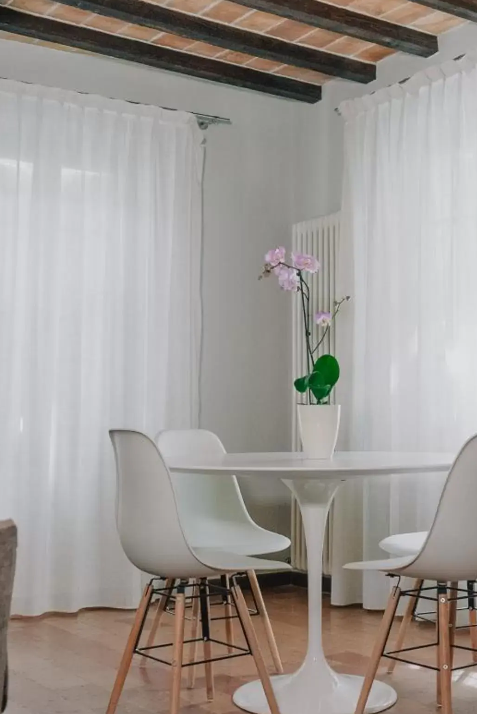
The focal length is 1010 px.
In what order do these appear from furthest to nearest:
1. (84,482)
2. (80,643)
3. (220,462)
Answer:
(84,482) → (80,643) → (220,462)

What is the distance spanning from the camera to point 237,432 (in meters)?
5.48

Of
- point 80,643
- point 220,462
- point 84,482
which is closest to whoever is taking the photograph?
point 220,462

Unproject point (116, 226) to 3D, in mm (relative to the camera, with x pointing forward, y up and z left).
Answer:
(5049, 642, 594)

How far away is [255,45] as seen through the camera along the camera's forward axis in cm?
487

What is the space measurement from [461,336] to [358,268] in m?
0.77

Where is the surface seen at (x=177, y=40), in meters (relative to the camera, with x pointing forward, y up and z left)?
(4.97, 1.54, 0.30)

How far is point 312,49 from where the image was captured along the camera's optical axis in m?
5.05

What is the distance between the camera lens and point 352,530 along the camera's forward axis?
4.95 m

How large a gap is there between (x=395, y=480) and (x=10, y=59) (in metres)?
2.71

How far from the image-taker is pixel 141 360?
5.04 metres

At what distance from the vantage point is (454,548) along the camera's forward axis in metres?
2.68

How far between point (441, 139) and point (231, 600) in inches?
95.6

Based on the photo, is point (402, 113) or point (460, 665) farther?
point (402, 113)

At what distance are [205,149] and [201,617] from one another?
2893mm

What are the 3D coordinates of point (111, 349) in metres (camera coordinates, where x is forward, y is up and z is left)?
(4.96, 0.04, 0.61)

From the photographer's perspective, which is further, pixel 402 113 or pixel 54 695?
pixel 402 113

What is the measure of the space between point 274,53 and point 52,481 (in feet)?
7.58

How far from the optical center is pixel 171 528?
279 cm

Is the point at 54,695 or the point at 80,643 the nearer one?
the point at 54,695

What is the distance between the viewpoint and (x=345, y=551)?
16.2ft

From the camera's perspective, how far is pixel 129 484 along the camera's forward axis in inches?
113

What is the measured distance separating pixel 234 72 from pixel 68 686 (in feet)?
10.6
